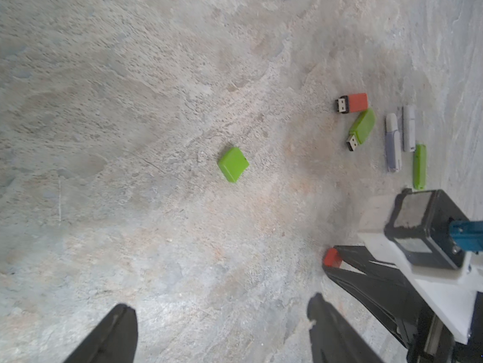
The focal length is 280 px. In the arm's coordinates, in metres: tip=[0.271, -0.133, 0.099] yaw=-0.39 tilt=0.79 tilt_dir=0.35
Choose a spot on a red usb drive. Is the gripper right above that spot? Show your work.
Red usb drive: pixel (351, 102)
Going straight down, the gripper lands at: (136, 248)
Error right in the image ≈ 0.214 m
Error up in the image ≈ 0.100 m
Image right, in the arm's axes = (cos(yaw), sin(yaw)) = (cos(-0.39), sin(-0.39)) = (0.925, -0.380)
Image up, in the arm's axes = (-sin(yaw), cos(yaw)) = (0.380, 0.925)
Move = error right × image right + error up × image up = 0.214 × (0.925, -0.380) + 0.100 × (0.380, 0.925) = (0.236, 0.011) m
Goal = tip + move = (0.271, -0.133) + (0.236, 0.011) = (0.507, -0.122) m
Length of the move = √(0.236² + 0.011²) = 0.236 m
Lined up (within 0.02 m)? 0.236 ≥ 0.02, so no
